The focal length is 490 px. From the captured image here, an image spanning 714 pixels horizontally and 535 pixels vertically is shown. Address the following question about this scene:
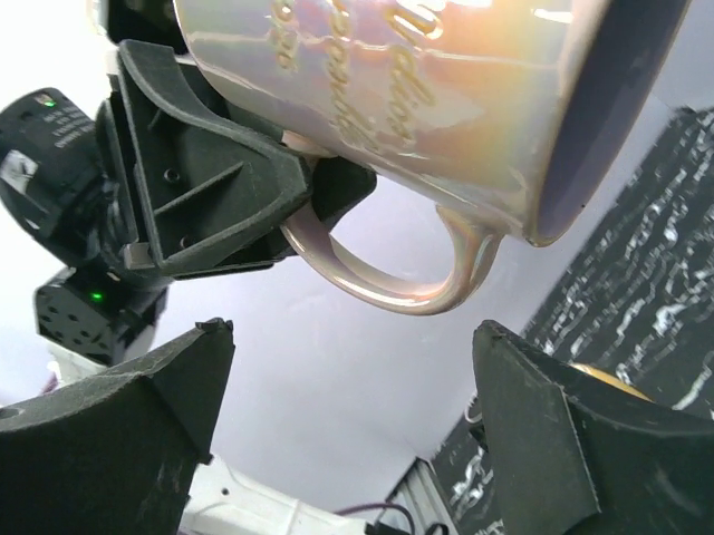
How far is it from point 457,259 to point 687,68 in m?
0.80

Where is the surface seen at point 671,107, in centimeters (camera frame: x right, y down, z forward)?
(53.8, -27.4, 80.3)

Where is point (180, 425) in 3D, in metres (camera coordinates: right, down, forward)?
(-0.040, 0.036, 0.110)

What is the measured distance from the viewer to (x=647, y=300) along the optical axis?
0.58 meters

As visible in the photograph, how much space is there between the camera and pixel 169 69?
0.20m

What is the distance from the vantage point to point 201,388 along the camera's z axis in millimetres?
124

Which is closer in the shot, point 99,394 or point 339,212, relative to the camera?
point 99,394

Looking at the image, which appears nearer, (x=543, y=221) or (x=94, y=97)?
(x=543, y=221)

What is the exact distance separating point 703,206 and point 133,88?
0.65 m

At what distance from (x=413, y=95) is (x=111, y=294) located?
10.56 inches

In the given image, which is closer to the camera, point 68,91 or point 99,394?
point 99,394

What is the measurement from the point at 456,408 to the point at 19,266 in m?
0.71

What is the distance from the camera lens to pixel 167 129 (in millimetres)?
202

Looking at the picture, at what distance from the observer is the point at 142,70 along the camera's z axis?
19.6 centimetres

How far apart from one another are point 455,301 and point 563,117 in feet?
0.24

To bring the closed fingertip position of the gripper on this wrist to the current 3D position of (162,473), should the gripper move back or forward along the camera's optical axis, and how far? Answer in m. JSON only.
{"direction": "back", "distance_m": 0.048}

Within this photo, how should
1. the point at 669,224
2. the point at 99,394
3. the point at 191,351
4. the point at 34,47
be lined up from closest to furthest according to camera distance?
the point at 99,394 < the point at 191,351 < the point at 669,224 < the point at 34,47

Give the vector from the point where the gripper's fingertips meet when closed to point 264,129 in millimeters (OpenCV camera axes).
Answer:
(-32, -71, 36)

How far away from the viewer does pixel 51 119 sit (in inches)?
10.19

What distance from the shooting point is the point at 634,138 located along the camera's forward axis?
0.81m

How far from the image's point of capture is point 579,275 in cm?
74.2

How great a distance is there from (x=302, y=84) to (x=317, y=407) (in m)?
0.73

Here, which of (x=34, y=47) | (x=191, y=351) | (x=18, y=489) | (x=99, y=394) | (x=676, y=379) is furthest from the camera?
(x=34, y=47)

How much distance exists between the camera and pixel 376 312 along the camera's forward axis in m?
0.78

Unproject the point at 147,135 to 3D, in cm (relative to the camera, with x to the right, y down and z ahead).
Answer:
(-8.5, -5.4, 20.0)

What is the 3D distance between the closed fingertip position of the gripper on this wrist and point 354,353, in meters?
0.65

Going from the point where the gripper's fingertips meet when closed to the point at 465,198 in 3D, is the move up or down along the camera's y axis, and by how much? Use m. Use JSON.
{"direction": "up", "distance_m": 0.035}
